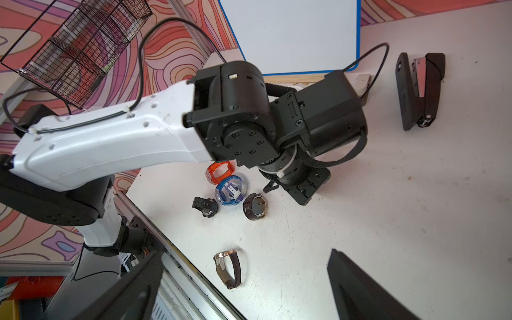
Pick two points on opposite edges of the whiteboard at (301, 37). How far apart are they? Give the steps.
Actual size ≈ 29.5 cm
Edges: (235, 37), (359, 37)
Size in the image = 359 - 235 = 124 px
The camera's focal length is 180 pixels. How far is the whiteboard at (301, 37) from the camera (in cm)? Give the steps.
Depth = focal length * actual size / size in the image = 180 * 29.5 / 124 = 42.8 cm
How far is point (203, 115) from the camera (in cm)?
15.3
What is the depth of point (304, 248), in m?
0.332
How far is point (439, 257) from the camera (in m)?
0.251
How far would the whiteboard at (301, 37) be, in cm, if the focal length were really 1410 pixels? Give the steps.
Depth = focal length * actual size / size in the image = 1410 * 29.5 / 124 = 335.4 cm
